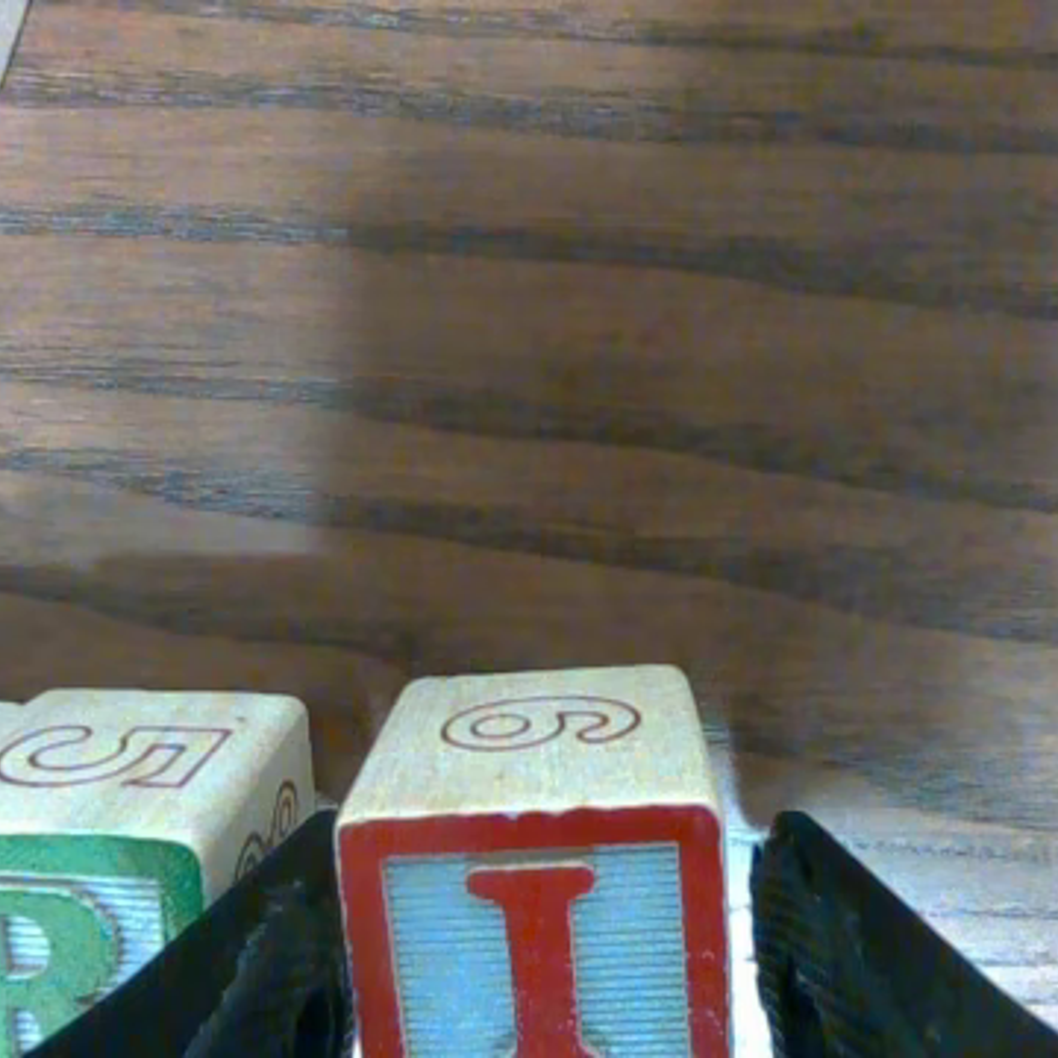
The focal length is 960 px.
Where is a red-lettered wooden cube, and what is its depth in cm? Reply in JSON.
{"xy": [530, 827], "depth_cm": 7.1}
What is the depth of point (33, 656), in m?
0.10
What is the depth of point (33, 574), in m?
0.10
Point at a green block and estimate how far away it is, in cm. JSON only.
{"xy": [7, 924], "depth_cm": 7.4}
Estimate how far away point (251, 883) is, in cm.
7.6
